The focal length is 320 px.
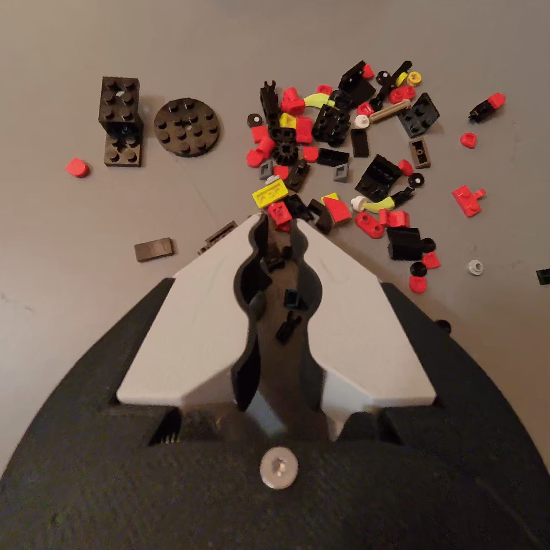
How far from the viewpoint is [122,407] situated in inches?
2.59

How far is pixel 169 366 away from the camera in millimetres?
73

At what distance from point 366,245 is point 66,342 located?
0.143 m

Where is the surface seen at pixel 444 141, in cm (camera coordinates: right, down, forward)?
(9.7, -7.7, 17.4)

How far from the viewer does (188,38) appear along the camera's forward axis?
168 millimetres

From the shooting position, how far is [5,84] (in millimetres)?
155

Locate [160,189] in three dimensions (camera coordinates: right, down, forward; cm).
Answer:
(-5.6, -4.2, 15.5)

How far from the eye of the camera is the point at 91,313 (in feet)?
0.472

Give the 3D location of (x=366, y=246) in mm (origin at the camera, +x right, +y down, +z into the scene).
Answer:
(47, -16, 161)

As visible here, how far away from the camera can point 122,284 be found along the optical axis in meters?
0.147

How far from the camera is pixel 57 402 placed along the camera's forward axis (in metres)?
0.067

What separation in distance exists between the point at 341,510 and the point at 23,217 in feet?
0.554

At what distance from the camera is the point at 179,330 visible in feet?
0.266

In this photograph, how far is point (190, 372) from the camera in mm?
71
